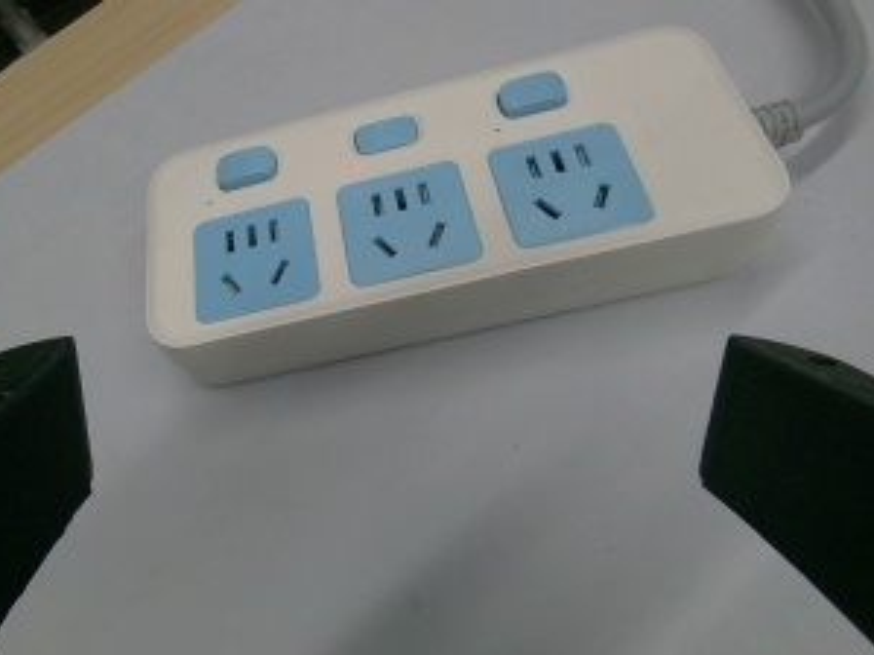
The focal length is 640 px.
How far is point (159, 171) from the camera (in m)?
0.198
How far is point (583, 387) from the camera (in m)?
0.169
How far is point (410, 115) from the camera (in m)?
0.186
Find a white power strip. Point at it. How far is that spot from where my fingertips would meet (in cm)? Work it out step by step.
Where the fingertips would meet: pixel (404, 362), depth ≈ 11.2 cm
White power strip: pixel (548, 185), depth ≈ 16.4 cm
Forward = object depth - fingertip depth = 16.4 - 11.2 = 5.2 cm
Right of the fingertips ≈ 4.2 cm
Down from the fingertips ≈ -4.5 cm
Total distance = √(forward² + right² + down²) = √(5.2² + 4.2² + (-4.5)²) = 8.1 cm
